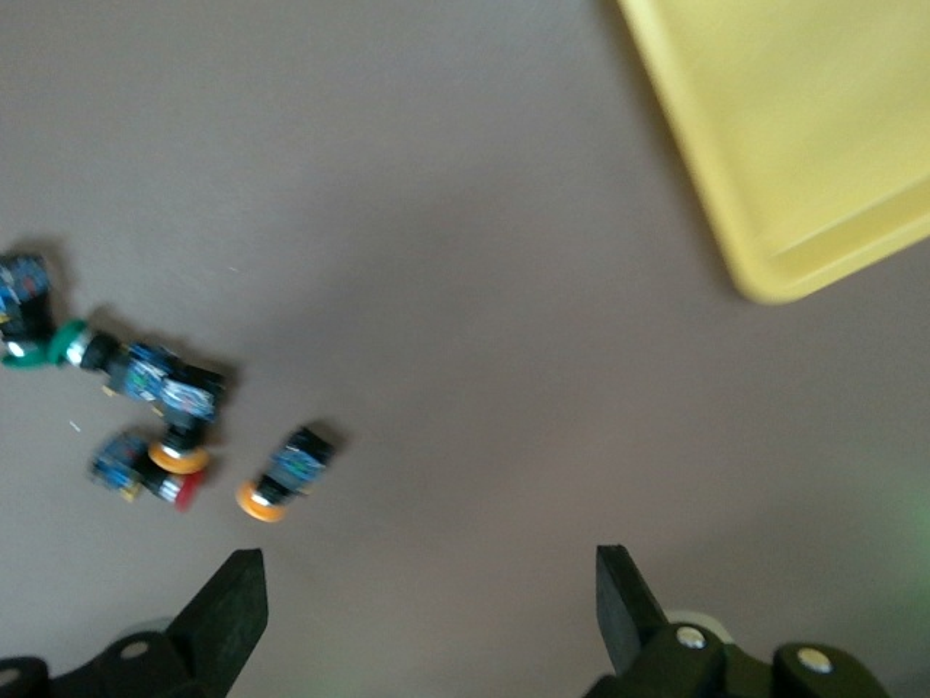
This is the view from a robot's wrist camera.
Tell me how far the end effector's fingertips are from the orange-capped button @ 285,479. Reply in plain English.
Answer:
Straight-line range from the fingertips to the orange-capped button @ 285,479: 330 millimetres.
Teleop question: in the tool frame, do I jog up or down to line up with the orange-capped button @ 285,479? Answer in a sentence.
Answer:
To aim directly at the orange-capped button @ 285,479, the end effector must shift, in its own frame, down.
